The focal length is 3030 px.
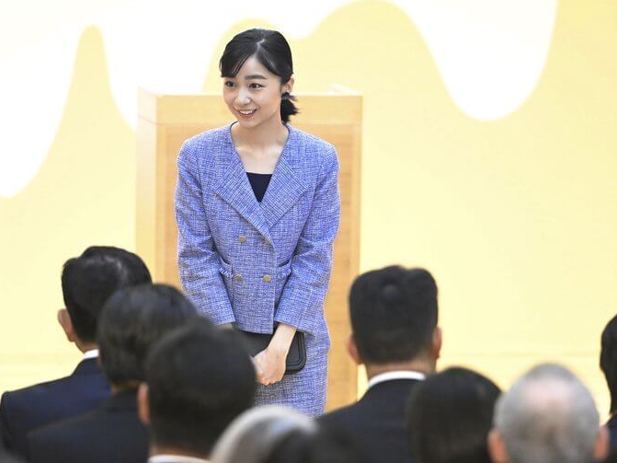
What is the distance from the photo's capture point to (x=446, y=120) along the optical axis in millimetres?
15223

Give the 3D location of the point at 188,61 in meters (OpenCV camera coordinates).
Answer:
(-0.58, -0.82, 14.59)

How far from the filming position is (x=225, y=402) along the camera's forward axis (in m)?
4.61

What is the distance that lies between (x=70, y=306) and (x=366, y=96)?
8301 mm

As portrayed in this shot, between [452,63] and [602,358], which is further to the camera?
[452,63]

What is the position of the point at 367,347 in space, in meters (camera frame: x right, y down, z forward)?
(0.12, 0.23, 6.13)

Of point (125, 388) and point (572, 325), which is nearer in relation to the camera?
point (125, 388)

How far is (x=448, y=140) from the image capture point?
15.2 metres

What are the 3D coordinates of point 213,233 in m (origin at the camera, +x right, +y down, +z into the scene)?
(-0.25, 0.00, 8.16)

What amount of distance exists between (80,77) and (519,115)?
2.31m

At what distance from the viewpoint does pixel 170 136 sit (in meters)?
10.3

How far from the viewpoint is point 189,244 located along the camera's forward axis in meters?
8.08

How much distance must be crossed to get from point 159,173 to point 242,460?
679 centimetres

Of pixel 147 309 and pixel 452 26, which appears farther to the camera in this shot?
pixel 452 26

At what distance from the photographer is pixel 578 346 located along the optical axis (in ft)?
50.8

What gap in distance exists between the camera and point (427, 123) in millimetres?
15183

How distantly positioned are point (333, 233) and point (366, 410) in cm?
243

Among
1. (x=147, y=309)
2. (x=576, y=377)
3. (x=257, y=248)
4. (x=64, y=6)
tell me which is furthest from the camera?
(x=64, y=6)

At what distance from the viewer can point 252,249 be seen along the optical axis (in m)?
8.03

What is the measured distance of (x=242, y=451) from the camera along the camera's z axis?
353cm

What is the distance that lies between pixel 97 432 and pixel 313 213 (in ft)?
8.85

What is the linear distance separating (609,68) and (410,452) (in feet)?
32.1

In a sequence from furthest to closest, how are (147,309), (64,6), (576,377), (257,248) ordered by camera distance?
(64,6), (257,248), (147,309), (576,377)
